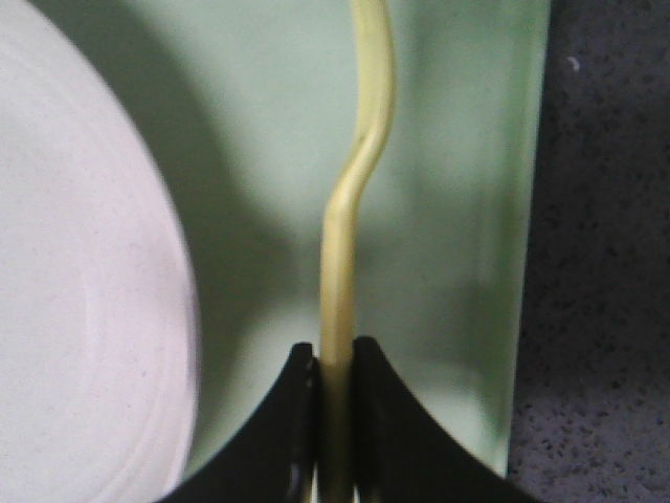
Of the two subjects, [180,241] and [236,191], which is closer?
[180,241]

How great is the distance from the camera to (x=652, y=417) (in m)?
0.139

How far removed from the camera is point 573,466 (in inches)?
5.68

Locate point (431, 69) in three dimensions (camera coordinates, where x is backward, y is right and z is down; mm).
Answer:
(-132, 26, -43)

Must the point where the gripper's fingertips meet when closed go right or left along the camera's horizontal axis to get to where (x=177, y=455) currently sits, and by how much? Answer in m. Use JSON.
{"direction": "left", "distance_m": 0.042}

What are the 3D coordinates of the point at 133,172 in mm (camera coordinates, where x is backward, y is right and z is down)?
(-130, -50, -17)

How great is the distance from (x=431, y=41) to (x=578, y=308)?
0.080 m

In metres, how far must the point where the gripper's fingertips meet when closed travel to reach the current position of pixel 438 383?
0.039

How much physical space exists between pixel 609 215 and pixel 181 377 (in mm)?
117

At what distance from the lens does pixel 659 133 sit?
0.129 meters

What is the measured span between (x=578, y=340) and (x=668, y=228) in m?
0.036

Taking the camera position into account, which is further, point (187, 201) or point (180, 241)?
point (187, 201)

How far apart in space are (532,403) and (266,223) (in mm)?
89

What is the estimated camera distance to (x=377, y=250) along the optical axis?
14.1cm

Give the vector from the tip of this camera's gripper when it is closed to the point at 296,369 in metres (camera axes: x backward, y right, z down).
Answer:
(0.018, -0.010, -0.007)

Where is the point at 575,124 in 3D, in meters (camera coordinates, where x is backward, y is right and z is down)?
(-0.132, 0.062, -0.029)

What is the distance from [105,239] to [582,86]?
0.134 m

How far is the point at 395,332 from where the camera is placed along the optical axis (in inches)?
5.64

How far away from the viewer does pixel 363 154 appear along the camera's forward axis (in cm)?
10.8

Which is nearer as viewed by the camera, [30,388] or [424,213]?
[424,213]

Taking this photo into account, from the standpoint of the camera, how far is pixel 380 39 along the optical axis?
11.6 cm

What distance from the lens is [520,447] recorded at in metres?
0.146

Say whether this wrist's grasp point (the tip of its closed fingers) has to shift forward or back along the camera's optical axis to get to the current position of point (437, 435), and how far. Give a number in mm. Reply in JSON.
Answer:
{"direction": "back", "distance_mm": 40}

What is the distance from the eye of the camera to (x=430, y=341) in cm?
14.2
